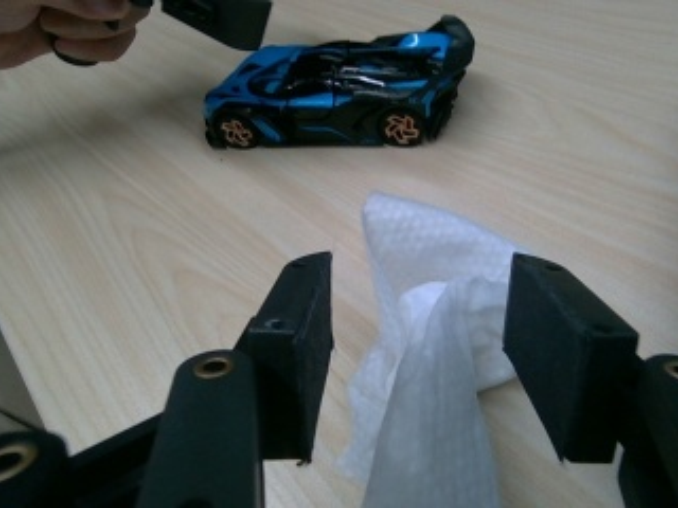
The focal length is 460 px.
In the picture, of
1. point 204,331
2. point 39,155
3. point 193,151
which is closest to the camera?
point 204,331

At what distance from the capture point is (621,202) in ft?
0.571

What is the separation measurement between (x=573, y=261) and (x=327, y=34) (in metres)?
0.243

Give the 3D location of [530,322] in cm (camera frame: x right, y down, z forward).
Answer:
(3.6, 1.3, 8.3)

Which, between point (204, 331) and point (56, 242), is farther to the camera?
point (56, 242)

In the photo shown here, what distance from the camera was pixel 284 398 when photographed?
0.073 m

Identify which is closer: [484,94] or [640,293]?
[640,293]

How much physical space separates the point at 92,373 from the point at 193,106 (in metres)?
0.180

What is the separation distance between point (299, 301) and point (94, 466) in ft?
0.121

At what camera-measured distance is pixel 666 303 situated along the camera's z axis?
14.3 cm

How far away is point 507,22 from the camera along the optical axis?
282 mm

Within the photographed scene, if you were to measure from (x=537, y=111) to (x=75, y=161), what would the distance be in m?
0.262

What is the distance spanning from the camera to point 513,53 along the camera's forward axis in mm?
258

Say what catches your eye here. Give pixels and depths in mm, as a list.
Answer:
- wipe (424, 263): 125 mm
- car (337, 96): 221 mm

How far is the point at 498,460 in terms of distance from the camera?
12.7cm

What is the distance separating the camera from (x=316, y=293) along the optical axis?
86 mm

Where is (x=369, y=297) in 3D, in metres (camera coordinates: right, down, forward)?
(0.012, 0.016, 0.173)

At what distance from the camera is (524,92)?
23.3cm
